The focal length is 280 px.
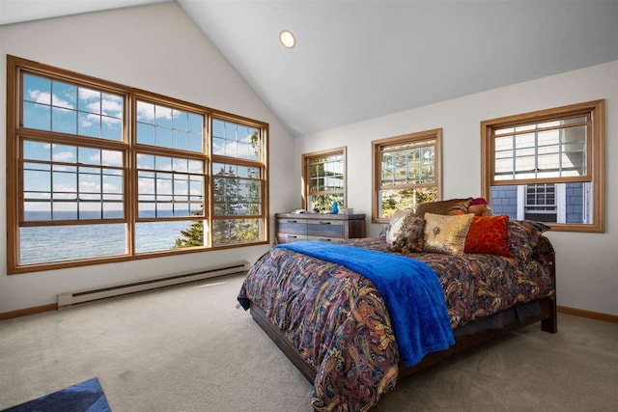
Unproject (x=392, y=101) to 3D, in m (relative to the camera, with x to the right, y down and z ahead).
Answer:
(1.18, -1.48, 3.96)

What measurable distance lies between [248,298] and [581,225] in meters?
3.36

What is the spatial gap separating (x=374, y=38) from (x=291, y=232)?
10.2ft

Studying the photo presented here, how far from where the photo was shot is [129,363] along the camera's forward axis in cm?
195

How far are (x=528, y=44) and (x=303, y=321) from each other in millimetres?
3301

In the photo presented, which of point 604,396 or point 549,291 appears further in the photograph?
point 549,291

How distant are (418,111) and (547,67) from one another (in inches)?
54.2

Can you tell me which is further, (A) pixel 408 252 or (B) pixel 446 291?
(A) pixel 408 252

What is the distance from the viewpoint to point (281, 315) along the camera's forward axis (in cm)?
196

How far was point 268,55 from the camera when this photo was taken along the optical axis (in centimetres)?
409

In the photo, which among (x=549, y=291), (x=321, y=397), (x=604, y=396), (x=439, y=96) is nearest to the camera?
(x=321, y=397)

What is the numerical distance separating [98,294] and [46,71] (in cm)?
248

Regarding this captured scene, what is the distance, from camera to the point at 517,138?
3.21 meters

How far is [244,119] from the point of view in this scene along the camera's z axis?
475 centimetres

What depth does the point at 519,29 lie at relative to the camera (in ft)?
8.64

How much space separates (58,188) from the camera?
312 cm

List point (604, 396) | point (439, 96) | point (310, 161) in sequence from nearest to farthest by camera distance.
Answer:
point (604, 396) < point (439, 96) < point (310, 161)

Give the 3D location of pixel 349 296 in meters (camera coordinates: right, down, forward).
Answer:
(0.21, 0.47, 1.45)

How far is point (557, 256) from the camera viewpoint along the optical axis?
2.90 metres

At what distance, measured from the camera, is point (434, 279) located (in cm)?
167

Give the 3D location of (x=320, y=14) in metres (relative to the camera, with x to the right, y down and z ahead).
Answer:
(0.13, -2.21, 3.23)

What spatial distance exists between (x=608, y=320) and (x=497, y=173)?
1.72 m

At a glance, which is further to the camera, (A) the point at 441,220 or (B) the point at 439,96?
(B) the point at 439,96
